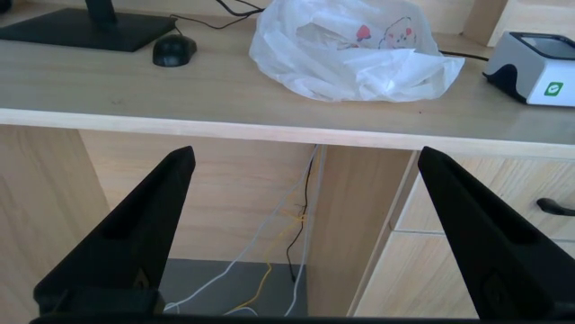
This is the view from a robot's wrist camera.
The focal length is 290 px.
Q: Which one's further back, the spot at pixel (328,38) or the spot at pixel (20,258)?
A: the spot at pixel (20,258)
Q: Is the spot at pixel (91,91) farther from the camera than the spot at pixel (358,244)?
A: no
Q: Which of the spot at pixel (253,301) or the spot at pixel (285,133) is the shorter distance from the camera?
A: the spot at pixel (285,133)
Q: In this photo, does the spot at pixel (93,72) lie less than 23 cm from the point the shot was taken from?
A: no
